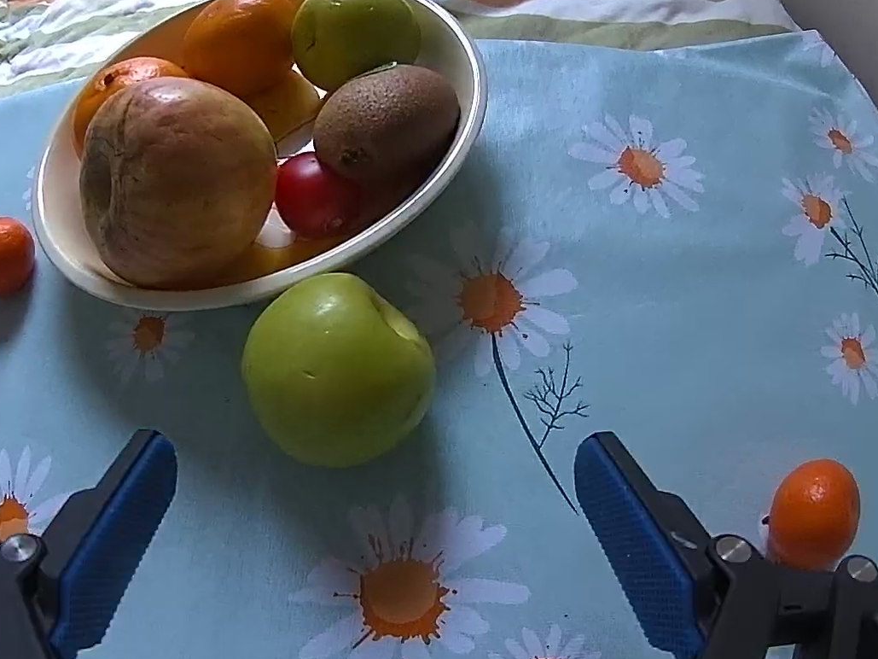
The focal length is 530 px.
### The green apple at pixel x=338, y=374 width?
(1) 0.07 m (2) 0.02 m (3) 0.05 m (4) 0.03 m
(3)

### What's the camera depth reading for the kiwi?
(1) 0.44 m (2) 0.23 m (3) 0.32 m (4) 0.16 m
(4)

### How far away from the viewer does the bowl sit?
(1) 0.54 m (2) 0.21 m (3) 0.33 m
(2)

